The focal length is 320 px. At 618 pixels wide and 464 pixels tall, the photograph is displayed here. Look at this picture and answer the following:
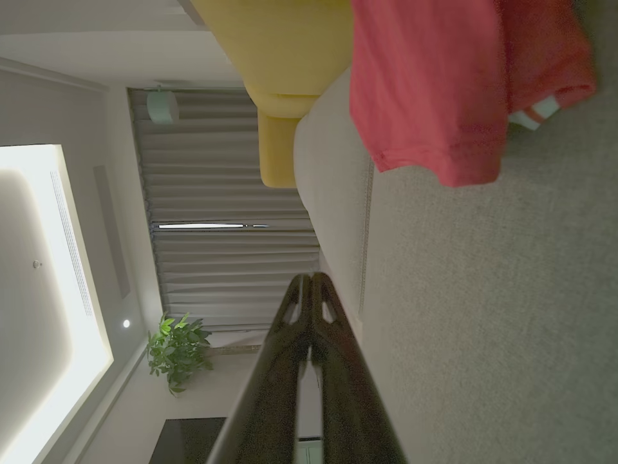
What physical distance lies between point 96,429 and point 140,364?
3.240ft

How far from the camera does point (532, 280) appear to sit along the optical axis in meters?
0.140

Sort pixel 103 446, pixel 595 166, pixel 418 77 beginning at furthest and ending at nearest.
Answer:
pixel 103 446 > pixel 418 77 > pixel 595 166

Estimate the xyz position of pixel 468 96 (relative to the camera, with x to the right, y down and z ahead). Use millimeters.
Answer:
(61, -52, 124)

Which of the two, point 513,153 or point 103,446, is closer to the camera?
point 513,153

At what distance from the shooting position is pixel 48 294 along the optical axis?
2653 millimetres

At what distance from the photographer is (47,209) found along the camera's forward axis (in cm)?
268.5

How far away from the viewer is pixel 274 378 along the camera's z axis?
64 mm

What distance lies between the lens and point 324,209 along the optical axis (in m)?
0.857

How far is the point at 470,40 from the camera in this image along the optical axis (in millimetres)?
121

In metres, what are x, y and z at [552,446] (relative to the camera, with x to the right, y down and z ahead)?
(0.104, 0.092, 0.125)

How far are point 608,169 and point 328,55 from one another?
72.5 cm

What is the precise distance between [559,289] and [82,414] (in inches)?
147.87

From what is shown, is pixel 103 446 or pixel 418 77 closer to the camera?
pixel 418 77

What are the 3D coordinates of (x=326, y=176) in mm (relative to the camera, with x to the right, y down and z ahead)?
(44, -135, 799)

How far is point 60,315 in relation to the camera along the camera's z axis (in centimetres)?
276.8

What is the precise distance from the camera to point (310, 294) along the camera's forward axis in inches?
3.60

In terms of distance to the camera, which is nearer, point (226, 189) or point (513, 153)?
point (513, 153)

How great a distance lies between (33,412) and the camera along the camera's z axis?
2374 mm

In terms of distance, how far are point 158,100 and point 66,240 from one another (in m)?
1.525

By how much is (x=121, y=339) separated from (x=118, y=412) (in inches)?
35.00

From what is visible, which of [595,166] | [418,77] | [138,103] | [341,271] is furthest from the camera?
[138,103]

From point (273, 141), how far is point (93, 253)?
2.121 m
